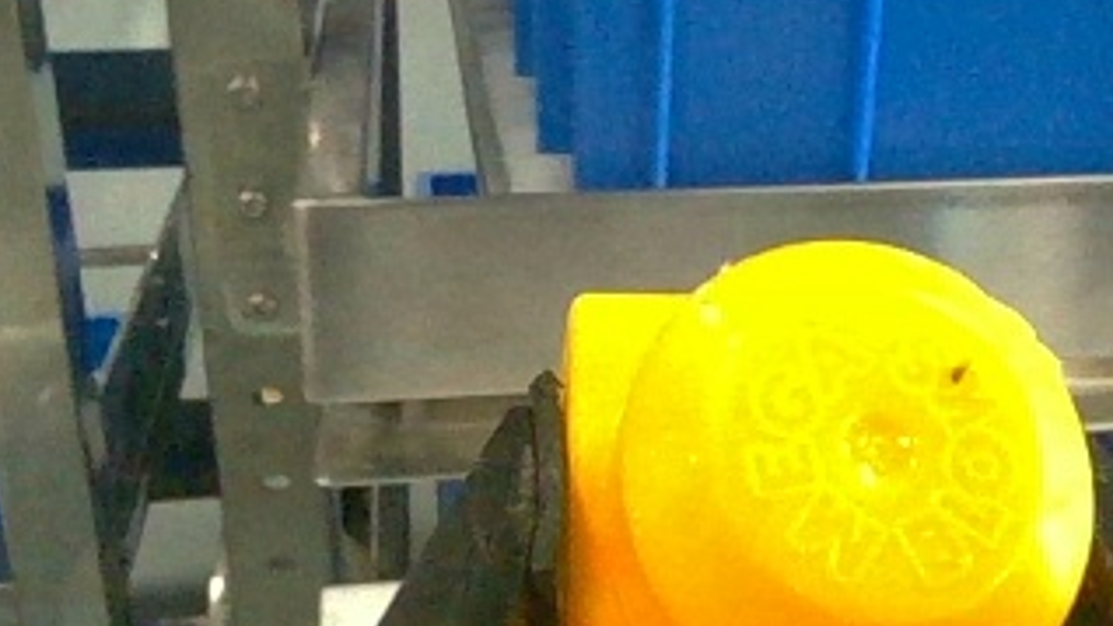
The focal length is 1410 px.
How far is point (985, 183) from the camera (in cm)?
43.3
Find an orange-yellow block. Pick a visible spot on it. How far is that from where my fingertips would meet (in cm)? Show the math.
Where the fingertips would meet: at (769, 465), depth ≈ 10.0 cm
Orange-yellow block: at (831, 463), depth ≈ 7.0 cm
Ahead = object depth − fingertip depth = 7.0 − 10.0 = -3.0 cm
Right of the fingertips ≈ 0.0 cm
Down from the fingertips ≈ -0.7 cm
Total distance = √(ahead² + right² + down²) = √((-3.0)² + 0.0² + (-0.7)²) = 3.1 cm
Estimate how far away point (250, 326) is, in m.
0.503
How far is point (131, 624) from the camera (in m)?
0.632
